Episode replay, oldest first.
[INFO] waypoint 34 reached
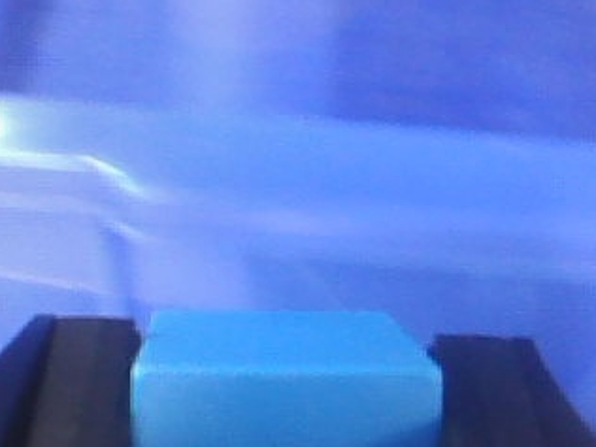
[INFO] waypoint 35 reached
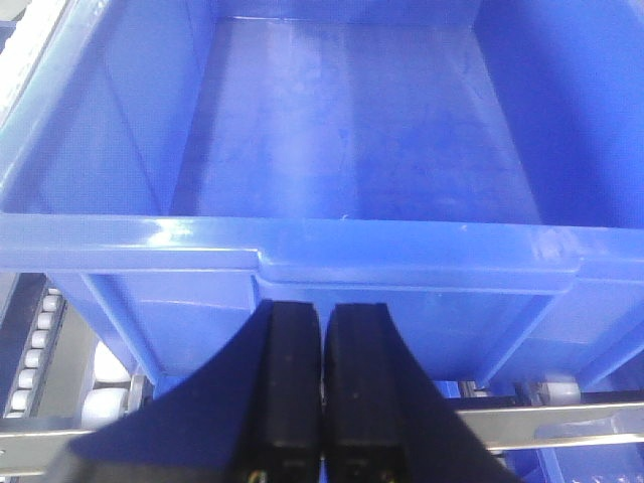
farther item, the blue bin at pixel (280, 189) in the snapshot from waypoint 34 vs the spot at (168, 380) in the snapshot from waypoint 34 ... The blue bin at pixel (280, 189) in the snapshot from waypoint 34.
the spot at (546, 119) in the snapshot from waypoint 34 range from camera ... 420 millimetres.
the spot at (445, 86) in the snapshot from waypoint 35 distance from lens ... 524 millimetres.
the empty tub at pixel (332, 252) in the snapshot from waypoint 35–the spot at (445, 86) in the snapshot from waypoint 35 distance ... 394 millimetres.
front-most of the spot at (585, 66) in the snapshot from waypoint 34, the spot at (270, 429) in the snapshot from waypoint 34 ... The spot at (270, 429) in the snapshot from waypoint 34.
